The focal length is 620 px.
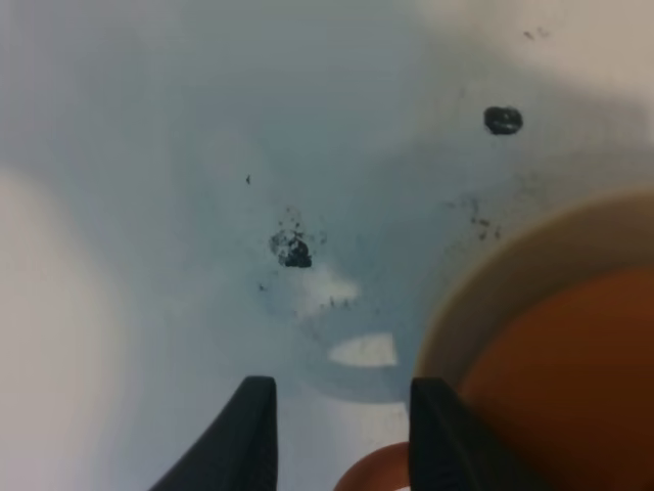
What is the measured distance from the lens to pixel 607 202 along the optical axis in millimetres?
141

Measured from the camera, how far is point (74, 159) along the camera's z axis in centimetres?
15.7

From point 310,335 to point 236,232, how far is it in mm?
33

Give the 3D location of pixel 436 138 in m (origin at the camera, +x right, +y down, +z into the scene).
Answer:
(0.025, -0.024, 0.143)

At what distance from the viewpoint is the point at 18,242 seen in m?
0.166

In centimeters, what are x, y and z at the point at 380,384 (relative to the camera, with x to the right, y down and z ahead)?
(1.4, 3.7, 16.4)

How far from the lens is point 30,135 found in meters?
0.157

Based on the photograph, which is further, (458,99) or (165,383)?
(165,383)

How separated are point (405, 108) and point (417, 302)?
1.87 inches

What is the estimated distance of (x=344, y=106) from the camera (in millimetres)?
144

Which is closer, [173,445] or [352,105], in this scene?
[352,105]

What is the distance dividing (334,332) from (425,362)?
0.080 ft

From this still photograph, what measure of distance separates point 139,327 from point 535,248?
0.343 feet

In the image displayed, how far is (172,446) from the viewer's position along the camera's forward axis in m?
0.179

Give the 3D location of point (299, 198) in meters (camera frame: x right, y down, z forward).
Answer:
(-0.007, -0.011, 0.152)

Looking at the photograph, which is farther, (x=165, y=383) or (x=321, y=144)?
(x=165, y=383)

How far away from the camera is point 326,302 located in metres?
0.159

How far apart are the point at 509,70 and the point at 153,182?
8.8 cm

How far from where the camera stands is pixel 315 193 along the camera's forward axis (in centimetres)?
15.1

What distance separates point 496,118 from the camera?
0.459 feet

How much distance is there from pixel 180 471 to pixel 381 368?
9.0 cm
